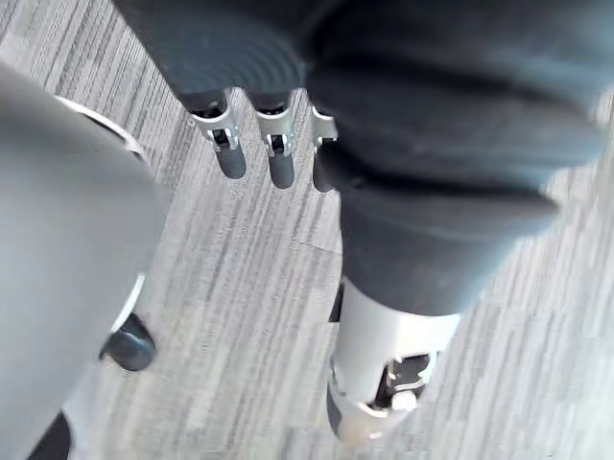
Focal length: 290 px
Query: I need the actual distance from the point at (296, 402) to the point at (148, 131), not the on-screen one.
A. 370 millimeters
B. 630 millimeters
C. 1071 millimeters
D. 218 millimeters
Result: B.
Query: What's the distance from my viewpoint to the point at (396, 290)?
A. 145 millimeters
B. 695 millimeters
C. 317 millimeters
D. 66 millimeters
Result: D.
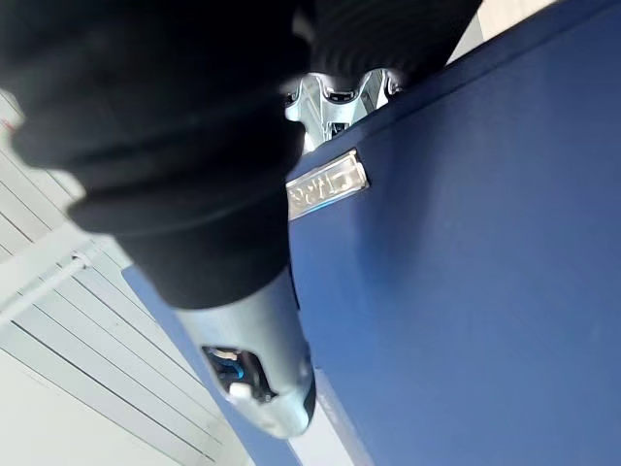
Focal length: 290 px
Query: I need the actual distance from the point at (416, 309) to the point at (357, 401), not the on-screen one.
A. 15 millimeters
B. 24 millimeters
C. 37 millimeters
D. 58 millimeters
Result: D.
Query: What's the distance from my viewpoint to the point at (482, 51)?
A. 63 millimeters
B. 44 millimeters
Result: A.
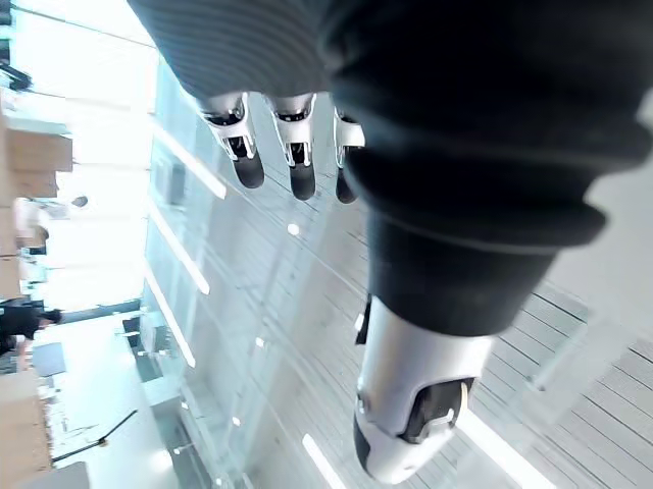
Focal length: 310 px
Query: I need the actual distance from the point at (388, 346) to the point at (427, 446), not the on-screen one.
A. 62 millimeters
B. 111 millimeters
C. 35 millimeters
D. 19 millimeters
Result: A.
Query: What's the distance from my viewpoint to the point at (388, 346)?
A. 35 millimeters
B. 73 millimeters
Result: B.
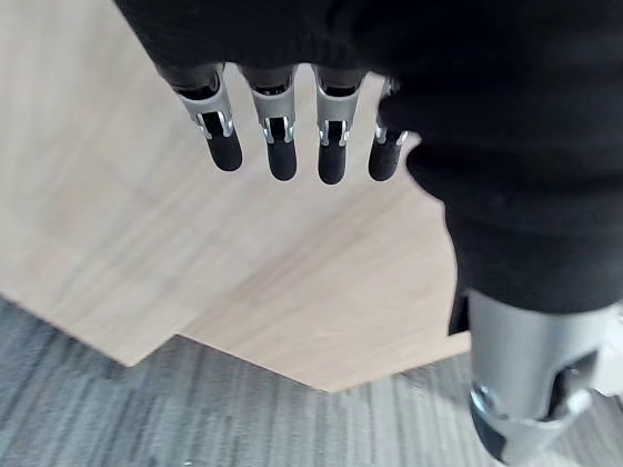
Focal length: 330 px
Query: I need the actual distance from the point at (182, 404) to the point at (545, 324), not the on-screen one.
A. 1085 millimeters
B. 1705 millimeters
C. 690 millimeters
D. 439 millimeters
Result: C.
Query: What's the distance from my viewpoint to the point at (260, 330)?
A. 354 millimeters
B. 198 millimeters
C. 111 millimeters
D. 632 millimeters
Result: D.
